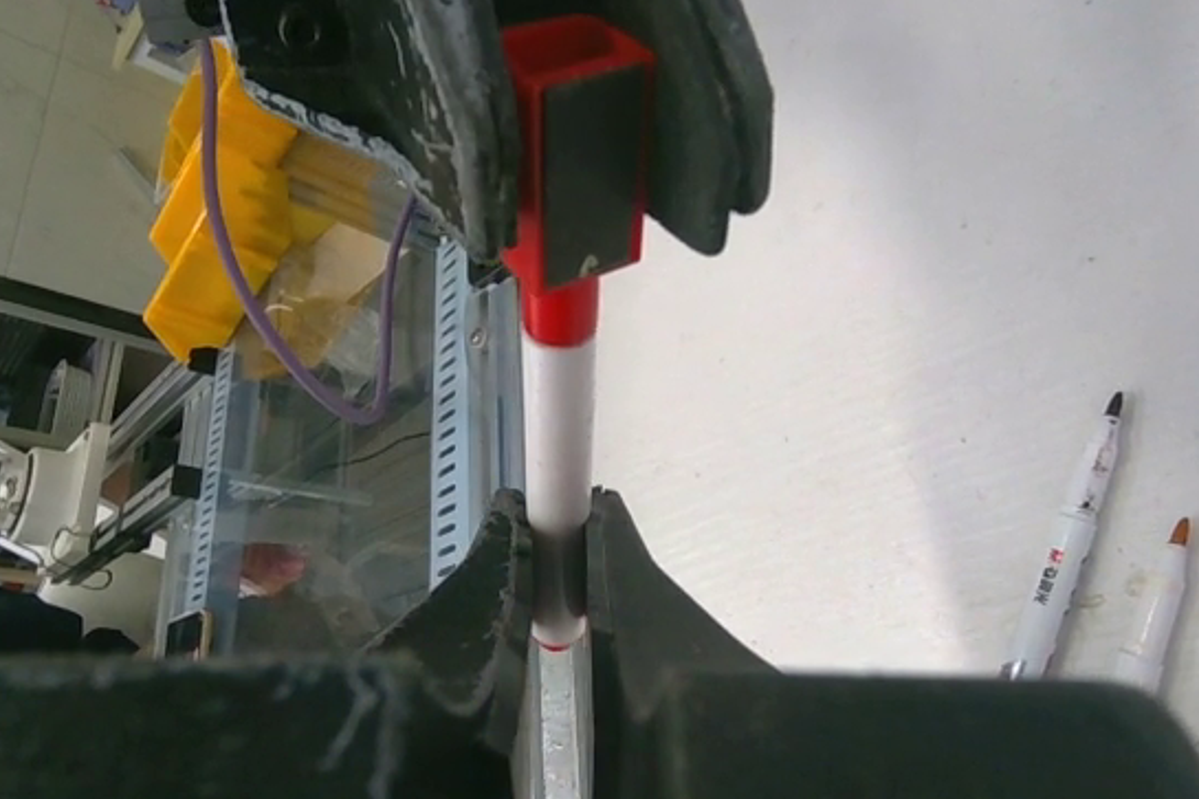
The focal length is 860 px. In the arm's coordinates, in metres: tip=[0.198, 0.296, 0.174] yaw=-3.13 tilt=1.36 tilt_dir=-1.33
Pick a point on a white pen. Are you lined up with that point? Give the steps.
White pen: at (1041, 621)
Where the gripper would land if lowered vertically: (968, 603)
Offset right in the picture ~ 0.022 m
Offset up in the picture ~ -0.008 m
Picture right, in the arm's axes = (cos(yaw), sin(yaw)) = (cos(-3.13), sin(-3.13)) = (-1.000, -0.012)
Picture up, in the arm's axes = (-sin(yaw), cos(yaw)) = (0.012, -1.000)
Move = offset right * picture right + offset up * picture up = 0.022 * (-1.000, -0.012) + (-0.008) * (0.012, -1.000) = (-0.022, 0.008) m
Target = tip + move = (0.198, 0.296) + (-0.022, 0.008) = (0.176, 0.304) m
Distance to move = sqrt((-0.022)**2 + 0.008**2) = 0.023 m
Lined up (within 0.02 m)? 0.023 >= 0.02, so no
